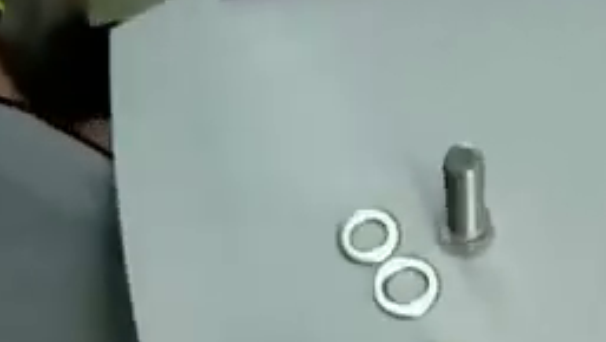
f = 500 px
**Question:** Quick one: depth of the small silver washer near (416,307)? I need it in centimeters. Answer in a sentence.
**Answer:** The small silver washer near (416,307) appears at a camera distance of 25.7 cm.

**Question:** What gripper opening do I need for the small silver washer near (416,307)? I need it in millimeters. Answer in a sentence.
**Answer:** The width across the small silver washer near (416,307) works out to 35 mm.

